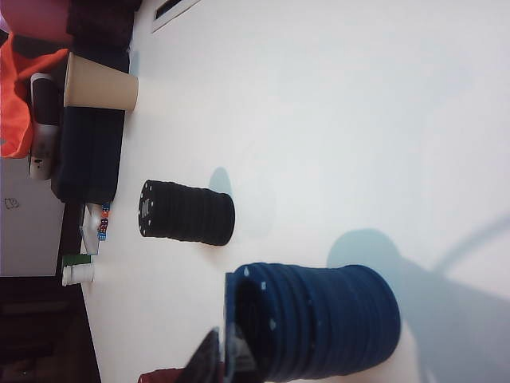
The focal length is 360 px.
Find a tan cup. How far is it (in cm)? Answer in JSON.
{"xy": [94, 85], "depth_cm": 51.2}
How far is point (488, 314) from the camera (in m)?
0.109
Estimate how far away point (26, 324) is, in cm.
310.5
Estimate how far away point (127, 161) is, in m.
0.567
